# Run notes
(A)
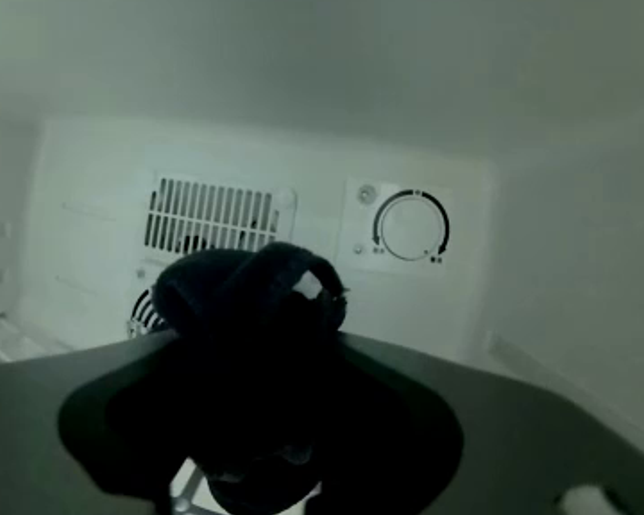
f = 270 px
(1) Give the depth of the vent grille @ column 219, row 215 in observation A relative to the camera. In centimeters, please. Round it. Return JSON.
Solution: {"value_cm": 15}
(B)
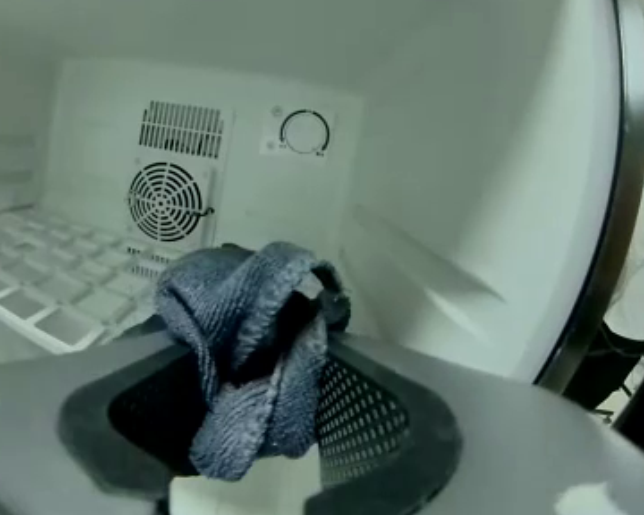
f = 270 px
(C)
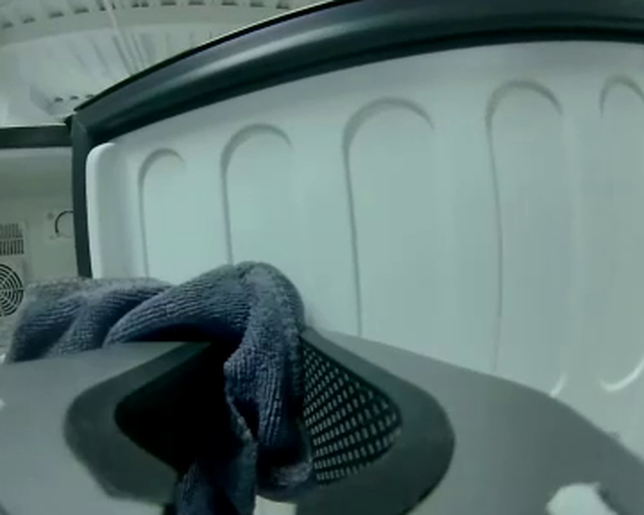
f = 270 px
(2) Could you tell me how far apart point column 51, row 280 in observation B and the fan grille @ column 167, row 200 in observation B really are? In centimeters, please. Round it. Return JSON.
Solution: {"value_cm": 13}
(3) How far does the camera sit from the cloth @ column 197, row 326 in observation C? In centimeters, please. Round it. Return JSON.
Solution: {"value_cm": 9}
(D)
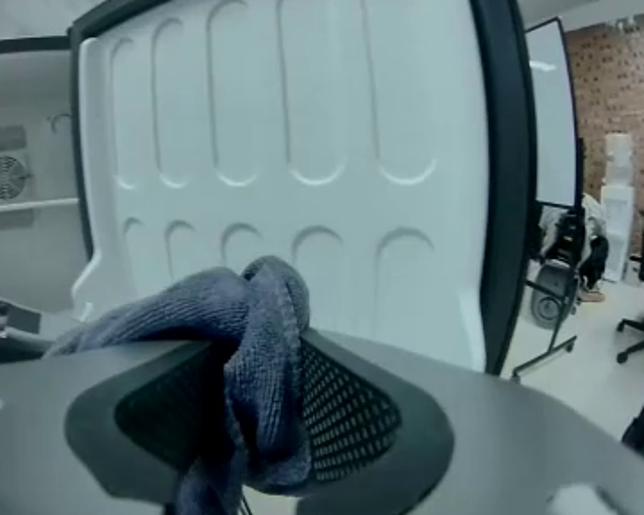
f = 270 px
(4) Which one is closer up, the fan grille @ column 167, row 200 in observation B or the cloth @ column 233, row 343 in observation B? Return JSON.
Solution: {"value": "cloth"}
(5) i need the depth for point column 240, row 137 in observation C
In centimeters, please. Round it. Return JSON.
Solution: {"value_cm": 12}
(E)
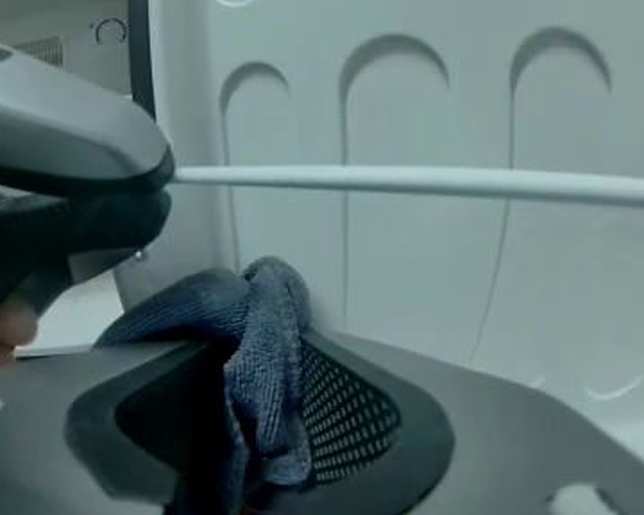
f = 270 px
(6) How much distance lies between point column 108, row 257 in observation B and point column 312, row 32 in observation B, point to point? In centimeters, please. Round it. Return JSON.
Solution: {"value_cm": 23}
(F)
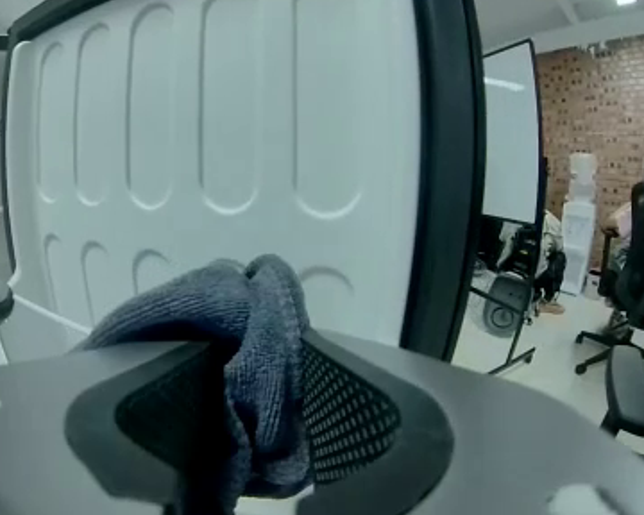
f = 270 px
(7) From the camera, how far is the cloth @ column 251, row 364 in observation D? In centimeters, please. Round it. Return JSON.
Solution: {"value_cm": 9}
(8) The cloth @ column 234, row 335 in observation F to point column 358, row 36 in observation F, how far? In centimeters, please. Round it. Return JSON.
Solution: {"value_cm": 16}
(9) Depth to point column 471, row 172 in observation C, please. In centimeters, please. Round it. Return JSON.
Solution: {"value_cm": 10}
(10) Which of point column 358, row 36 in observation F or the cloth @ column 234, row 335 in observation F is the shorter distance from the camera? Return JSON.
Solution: {"value": "cloth @ column 234, row 335 in observation F"}
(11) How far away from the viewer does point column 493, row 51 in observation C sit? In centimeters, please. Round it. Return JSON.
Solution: {"value_cm": 9}
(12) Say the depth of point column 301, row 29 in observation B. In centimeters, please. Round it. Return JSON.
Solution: {"value_cm": 12}
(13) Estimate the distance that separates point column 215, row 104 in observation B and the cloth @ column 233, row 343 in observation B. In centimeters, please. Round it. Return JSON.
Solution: {"value_cm": 23}
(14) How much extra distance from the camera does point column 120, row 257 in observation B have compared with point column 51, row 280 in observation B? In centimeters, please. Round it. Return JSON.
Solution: {"value_cm": 6}
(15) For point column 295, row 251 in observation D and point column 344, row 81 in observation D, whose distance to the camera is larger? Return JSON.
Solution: {"value": "point column 295, row 251 in observation D"}
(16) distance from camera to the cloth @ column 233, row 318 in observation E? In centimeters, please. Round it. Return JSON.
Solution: {"value_cm": 9}
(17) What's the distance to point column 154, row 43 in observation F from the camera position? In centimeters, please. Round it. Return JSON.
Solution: {"value_cm": 12}
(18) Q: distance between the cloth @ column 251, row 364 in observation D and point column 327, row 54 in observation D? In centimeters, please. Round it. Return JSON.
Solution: {"value_cm": 18}
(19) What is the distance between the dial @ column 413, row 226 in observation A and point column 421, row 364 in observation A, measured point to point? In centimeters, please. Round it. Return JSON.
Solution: {"value_cm": 9}
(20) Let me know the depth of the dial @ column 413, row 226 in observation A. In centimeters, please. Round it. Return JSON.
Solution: {"value_cm": 16}
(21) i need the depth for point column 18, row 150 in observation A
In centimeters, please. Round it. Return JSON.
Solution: {"value_cm": 12}
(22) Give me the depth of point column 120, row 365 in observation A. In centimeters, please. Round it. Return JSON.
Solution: {"value_cm": 6}
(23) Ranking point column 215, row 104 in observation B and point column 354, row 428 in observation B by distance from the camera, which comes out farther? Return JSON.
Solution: {"value": "point column 215, row 104 in observation B"}
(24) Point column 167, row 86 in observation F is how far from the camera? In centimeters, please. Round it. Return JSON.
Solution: {"value_cm": 13}
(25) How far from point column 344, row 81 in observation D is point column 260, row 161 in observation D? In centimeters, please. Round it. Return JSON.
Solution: {"value_cm": 8}
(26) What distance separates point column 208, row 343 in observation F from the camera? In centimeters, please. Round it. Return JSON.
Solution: {"value_cm": 9}
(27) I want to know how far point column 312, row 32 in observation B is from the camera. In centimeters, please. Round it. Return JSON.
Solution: {"value_cm": 12}
